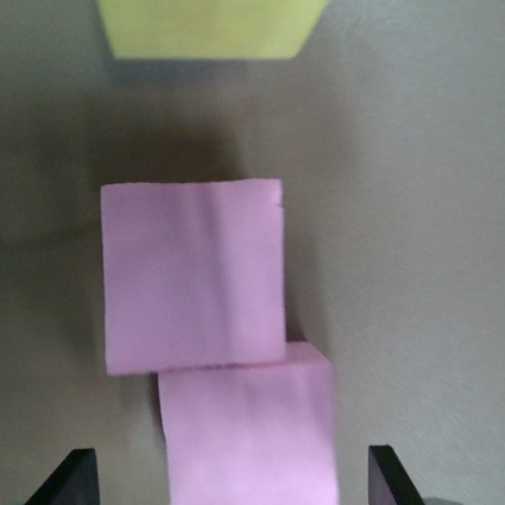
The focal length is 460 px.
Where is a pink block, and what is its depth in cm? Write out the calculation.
Position in the image: (191, 250)
Edge pixels: (191, 183), (196, 365)
Size in the image = √((196 - 191)² + (365 - 183)²) = 182 px
True size ≈ 6.1 cm
Depth = focal length × true size / size in the image = 460 × 6.1 / 182 = 15.4 cm
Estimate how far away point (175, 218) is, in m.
0.153
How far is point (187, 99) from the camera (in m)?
0.213
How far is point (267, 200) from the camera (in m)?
0.156
